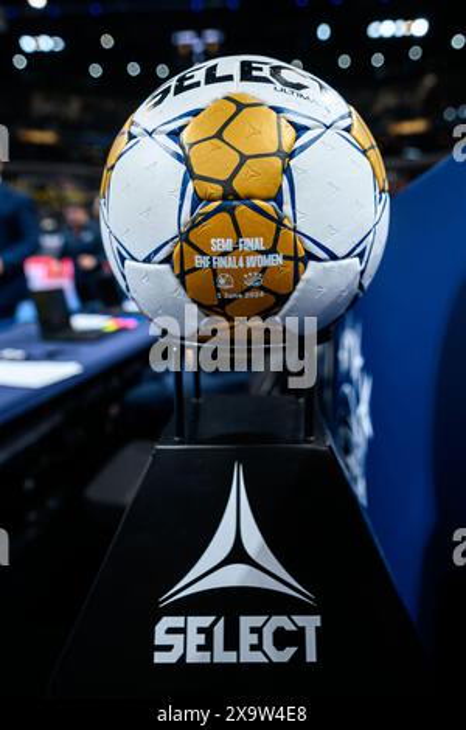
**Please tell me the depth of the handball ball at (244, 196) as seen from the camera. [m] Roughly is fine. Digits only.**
0.42

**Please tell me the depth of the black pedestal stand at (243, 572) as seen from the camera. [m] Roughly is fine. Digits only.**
0.50

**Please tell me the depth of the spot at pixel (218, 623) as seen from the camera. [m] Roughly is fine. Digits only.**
0.49

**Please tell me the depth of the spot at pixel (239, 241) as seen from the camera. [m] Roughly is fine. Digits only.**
0.43

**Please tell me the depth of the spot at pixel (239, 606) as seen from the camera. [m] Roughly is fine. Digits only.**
0.49

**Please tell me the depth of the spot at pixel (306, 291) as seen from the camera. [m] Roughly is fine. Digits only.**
0.45

